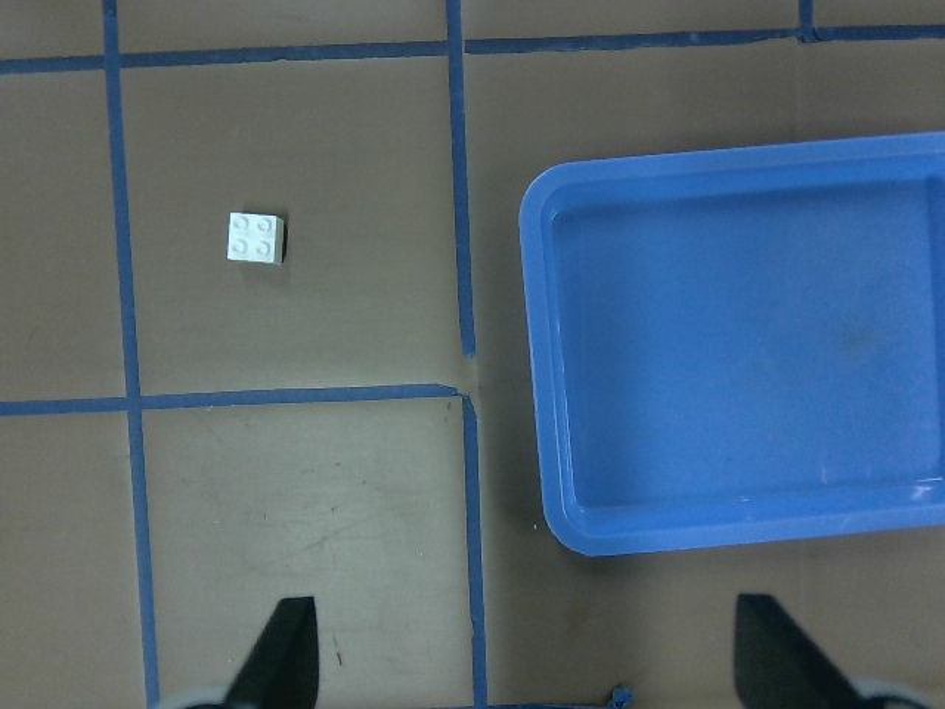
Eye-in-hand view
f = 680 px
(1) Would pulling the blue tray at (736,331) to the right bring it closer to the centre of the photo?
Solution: No.
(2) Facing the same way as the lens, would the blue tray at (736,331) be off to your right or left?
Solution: Right.
